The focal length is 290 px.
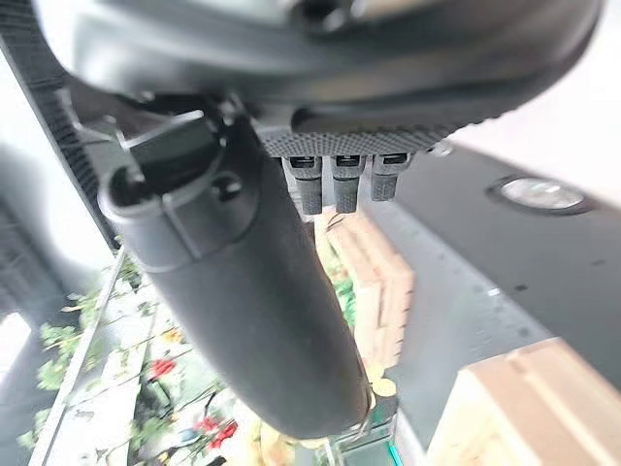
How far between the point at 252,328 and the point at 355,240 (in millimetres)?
747

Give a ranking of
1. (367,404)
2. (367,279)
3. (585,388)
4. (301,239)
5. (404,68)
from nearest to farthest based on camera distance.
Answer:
(404,68) → (301,239) → (367,404) → (585,388) → (367,279)

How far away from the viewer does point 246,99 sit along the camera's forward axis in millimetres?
52

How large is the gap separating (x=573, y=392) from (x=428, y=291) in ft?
1.118

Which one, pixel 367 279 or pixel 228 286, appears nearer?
pixel 228 286

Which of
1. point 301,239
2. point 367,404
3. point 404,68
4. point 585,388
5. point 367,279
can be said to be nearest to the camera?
point 404,68

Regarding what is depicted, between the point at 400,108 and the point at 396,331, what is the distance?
801mm

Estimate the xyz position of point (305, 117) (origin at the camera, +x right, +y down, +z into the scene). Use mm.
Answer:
(-1, -24, 57)

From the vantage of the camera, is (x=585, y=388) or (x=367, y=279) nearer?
(x=585, y=388)

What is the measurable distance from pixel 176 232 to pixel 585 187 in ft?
2.809

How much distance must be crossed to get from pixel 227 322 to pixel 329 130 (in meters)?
0.047

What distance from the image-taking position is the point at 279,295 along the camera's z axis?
63mm

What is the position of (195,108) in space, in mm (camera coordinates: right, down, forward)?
(-20, -23, 51)

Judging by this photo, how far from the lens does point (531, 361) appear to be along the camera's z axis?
34.9 cm

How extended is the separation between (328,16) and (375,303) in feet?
2.249

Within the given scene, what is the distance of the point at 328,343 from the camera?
0.075 meters

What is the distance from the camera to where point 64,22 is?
0.140 feet

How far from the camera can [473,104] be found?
51 millimetres

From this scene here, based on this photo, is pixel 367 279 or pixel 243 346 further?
pixel 367 279

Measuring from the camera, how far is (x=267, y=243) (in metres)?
0.058

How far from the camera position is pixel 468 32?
41 mm

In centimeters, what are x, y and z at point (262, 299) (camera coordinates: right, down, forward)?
(-1.0, 1.2, 6.1)

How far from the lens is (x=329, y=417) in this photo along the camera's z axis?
0.273 feet
